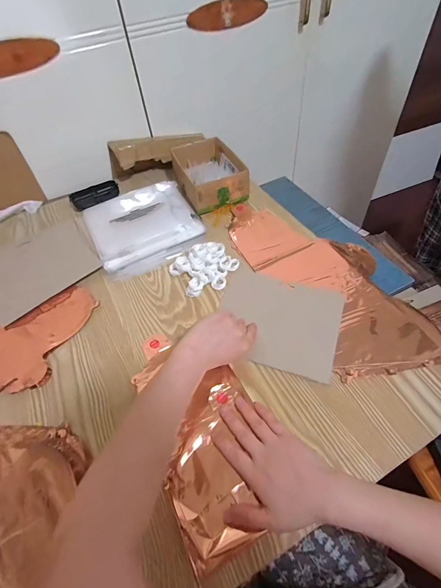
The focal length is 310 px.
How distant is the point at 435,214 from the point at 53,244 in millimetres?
1002

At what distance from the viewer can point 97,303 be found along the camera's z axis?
1.784 ft

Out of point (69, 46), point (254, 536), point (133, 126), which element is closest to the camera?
point (254, 536)

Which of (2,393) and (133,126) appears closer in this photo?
(2,393)

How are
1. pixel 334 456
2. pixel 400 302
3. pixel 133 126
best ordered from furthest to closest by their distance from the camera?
pixel 133 126 > pixel 400 302 > pixel 334 456

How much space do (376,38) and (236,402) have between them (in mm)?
1208

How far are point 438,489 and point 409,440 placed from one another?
38.4 cm

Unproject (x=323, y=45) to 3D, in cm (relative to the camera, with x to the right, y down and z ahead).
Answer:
(36.1, -87.2, 107.6)

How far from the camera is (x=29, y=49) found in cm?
58.2

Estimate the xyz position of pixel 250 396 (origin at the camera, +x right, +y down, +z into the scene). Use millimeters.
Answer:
(41, 140, 430)

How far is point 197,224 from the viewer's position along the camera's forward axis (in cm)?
66.0

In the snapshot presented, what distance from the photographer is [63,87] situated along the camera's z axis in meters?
0.646

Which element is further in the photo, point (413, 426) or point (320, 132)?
point (320, 132)

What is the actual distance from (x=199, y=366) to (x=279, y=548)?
203mm

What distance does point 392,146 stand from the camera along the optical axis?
2.381 m

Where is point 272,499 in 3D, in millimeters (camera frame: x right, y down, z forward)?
(54, 216, 335)

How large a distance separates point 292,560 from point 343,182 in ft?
4.391

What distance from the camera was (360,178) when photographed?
1.337 meters

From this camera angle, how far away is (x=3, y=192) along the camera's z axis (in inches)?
28.07

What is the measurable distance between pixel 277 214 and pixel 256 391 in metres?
0.392

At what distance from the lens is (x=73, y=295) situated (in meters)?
0.575

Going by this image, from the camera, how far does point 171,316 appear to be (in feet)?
1.722

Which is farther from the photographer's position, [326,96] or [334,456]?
[326,96]
